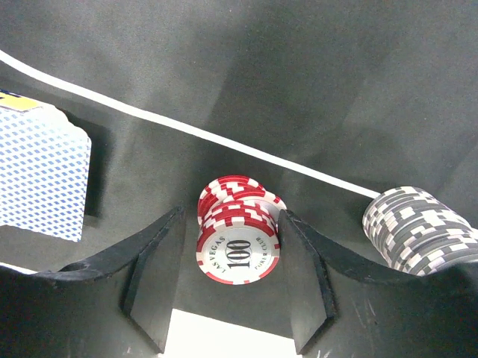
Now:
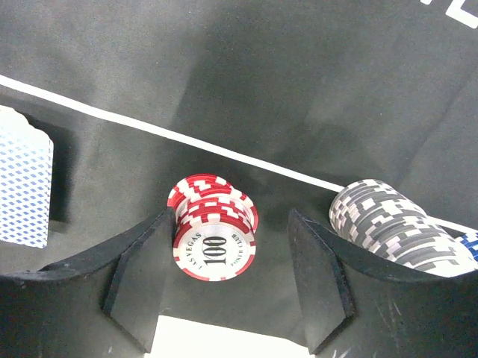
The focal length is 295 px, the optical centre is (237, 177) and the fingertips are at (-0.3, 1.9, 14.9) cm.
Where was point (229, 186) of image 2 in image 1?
[262, 189]
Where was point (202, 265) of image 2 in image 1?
[226, 268]
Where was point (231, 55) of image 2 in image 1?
[270, 55]
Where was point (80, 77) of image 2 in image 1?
[118, 75]
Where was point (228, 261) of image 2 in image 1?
[252, 264]
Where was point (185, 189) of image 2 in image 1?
[217, 191]
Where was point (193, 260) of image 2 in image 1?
[217, 264]
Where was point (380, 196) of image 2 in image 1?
[420, 205]
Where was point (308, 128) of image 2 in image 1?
[346, 132]
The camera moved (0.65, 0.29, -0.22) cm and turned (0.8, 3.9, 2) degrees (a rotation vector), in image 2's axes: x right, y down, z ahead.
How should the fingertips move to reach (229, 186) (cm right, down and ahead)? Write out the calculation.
In image 1: (262, 189)
Lens distortion: small
Without the rotation = (262, 189) rotated by (-0.8, -3.9, -2) degrees = (242, 193)
Parallax in x = 242 − 229 = 13 px
Pixels from centre = 242 − 237 = 5 px
Depth = (focal length × move right − pixels from centre × move ahead) / parallax = (295 × 0.65 − 5 × (-0.22)) / 13 = (191.75 − (-1.1)) / 13 = 192.85 / 13 = 14.8 cm
Right of the camera = (x − centre x) × depth / focal length = (229 − 237) × 14.8 / 295 = -0.4 cm
Down from the camera = (y − centre y) × depth / focal length = (186 − 177) × 14.8 / 295 = 0.5 cm
Offset = (right, down, depth) − fingertips = (-0.4, 0.5, 14.8) − (-0.3, 1.9, 14.9) = (-0.1, -1.4, -0.1) cm
Between the fingers? maybe
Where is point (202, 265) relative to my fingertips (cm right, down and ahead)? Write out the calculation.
In image 1: (226, 268)
Lens distortion: small
Without the rotation = (226, 268) rotated by (-0.8, -3.9, -2) degrees = (209, 274)
Parallax in y = 274 − 265 = 9 px, too small to triangulate
Depth ≈ 13.7 cm
Right of the camera = (x − centre x) × depth / focal length = (202 − 237) × 13.7 / 295 = -1.6 cm
Down from the camera = (y − centre y) × depth / focal length = (265 − 177) × 13.7 / 295 = 4.1 cm
Offset = (right, down, depth) − fingertips = (-1.6, 4.1, 13.7) − (-0.3, 1.9, 14.9) = (-1.3, 2.2, -1.2) cm
Between the fingers? yes
